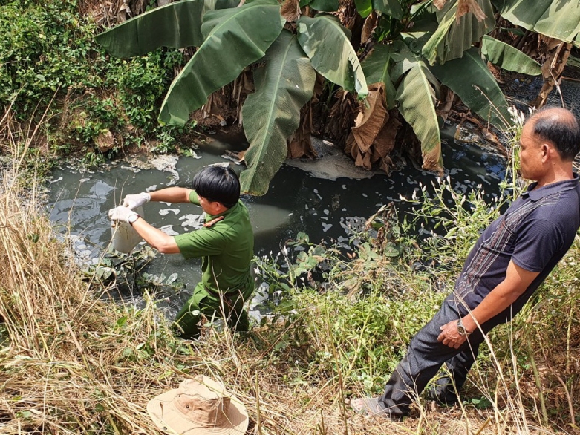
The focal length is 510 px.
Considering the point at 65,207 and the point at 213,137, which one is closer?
the point at 65,207

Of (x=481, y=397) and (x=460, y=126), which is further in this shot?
(x=460, y=126)

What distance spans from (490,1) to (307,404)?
474cm

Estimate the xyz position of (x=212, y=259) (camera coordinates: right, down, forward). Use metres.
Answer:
(-0.44, 0.24, 2.86)

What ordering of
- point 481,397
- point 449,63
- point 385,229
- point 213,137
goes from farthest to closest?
point 213,137 > point 449,63 > point 385,229 > point 481,397

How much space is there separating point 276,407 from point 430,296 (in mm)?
1626

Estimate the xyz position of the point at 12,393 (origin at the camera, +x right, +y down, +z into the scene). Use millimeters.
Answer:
(-1095, 693, 2001)

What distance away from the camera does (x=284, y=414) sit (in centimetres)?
232

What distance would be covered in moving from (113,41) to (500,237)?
14.6 feet

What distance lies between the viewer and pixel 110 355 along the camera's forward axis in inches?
93.9

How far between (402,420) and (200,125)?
4719 mm

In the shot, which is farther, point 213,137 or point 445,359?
point 213,137

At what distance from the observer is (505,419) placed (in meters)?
1.98

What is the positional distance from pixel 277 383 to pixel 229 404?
752 millimetres

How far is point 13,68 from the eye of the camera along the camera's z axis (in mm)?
5660

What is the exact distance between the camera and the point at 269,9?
5044 millimetres

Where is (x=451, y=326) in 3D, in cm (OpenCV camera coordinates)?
(76, 51, 238)

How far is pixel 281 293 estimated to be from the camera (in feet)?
13.4

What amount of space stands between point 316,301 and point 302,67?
2.64 meters

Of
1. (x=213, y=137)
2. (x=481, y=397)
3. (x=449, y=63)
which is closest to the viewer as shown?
(x=481, y=397)

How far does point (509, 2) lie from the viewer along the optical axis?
17.9ft

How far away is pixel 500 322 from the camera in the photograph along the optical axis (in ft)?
7.94

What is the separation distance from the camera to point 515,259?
2.11m
